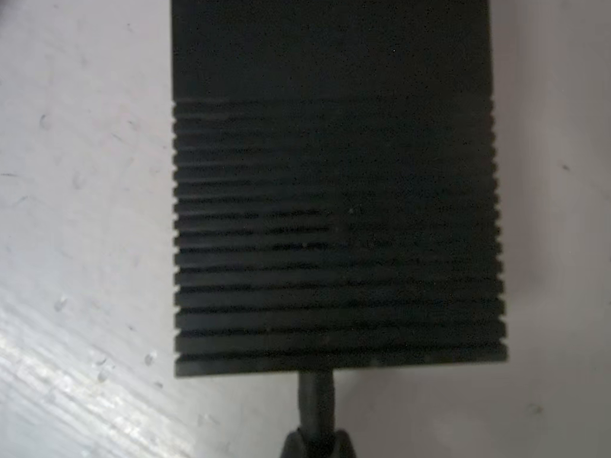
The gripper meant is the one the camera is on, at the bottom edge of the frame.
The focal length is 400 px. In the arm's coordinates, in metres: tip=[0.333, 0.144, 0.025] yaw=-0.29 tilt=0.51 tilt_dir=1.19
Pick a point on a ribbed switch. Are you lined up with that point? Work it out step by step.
Ribbed switch: pixel (336, 181)
Where the gripper would land: (311, 423)
Error right in the image ≈ 0.004 m
Error up in the image ≈ 0.057 m
Image right, in the arm's axes = (cos(yaw), sin(yaw)) = (cos(-0.29), sin(-0.29)) = (0.958, -0.286)
Image up, in the arm's axes = (-sin(yaw), cos(yaw)) = (0.286, 0.958)
Move = error right · image right + error up · image up = 0.004 · (0.958, -0.286) + 0.057 · (0.286, 0.958) = (0.020, 0.053) m
New position = tip + move = (0.333, 0.144) + (0.020, 0.053) = (0.353, 0.197) m
Distance to move = √(0.020² + 0.053²) = 0.057 m
Lined up (within 0.02 m)? 0.057 ≥ 0.02, so no
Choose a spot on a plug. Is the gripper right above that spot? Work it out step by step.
Plug: pixel (318, 401)
Where the gripper would land: (311, 423)
Error right in the image ≈ 0.000 m
Error up in the image ≈ 0.014 m
Image right, in the arm's axes = (cos(yaw), sin(yaw)) = (cos(-0.29), sin(-0.29)) = (0.958, -0.286)
Image up, in the arm's axes = (-sin(yaw), cos(yaw)) = (0.286, 0.958)
Move = error right · image right + error up · image up = 0.000 · (0.958, -0.286) + 0.014 · (0.286, 0.958) = (0.004, 0.013) m
New position = tip + move = (0.333, 0.144) + (0.004, 0.013) = (0.337, 0.157) m
Distance to move = √(0.004² + 0.013²) = 0.014 m
Lined up (within 0.02 m)? 0.014 < 0.02, so yes
